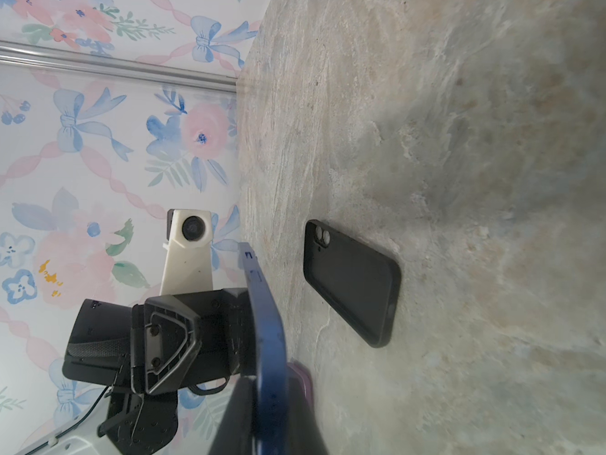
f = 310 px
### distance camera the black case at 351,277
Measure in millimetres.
309 mm.

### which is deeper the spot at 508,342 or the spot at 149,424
The spot at 149,424.

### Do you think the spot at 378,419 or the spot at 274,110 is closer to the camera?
The spot at 378,419.

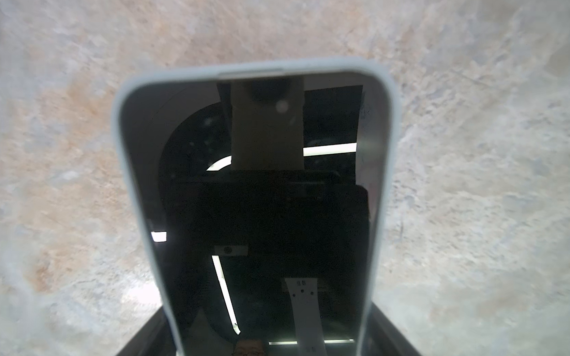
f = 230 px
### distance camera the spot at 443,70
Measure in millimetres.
92 mm.

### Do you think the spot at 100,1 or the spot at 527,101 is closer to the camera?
The spot at 100,1.

